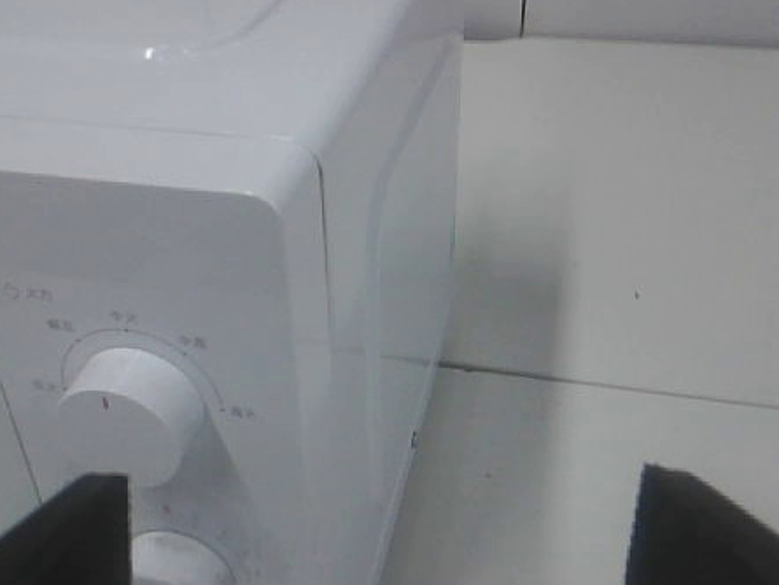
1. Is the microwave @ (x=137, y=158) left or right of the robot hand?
left
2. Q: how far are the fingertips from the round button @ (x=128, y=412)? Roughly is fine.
It's 13 centimeters.
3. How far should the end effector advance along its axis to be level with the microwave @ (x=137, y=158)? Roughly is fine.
12 centimeters more.
